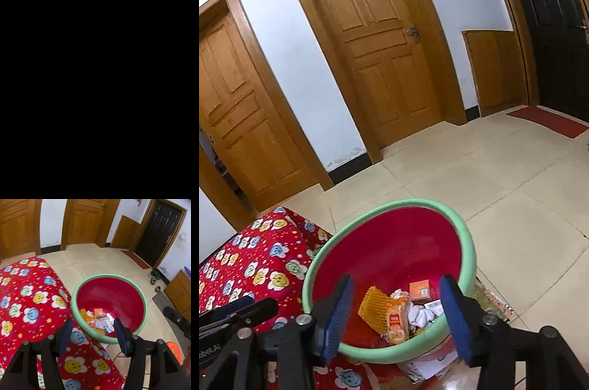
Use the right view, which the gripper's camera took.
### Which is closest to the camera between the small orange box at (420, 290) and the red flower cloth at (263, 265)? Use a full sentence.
Weighing the small orange box at (420, 290) against the red flower cloth at (263, 265) for camera distance, the nearer is the red flower cloth.

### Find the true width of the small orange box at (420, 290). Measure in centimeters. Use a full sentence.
The physical width of the small orange box at (420, 290) comes out to 4.6 cm.

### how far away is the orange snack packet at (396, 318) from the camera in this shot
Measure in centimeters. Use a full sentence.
The estimated depth of the orange snack packet at (396, 318) from the camera is 38.9 cm.

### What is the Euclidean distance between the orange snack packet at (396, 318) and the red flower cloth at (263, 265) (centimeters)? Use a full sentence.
Between the orange snack packet at (396, 318) and the red flower cloth at (263, 265), the distance is 26.7 cm.

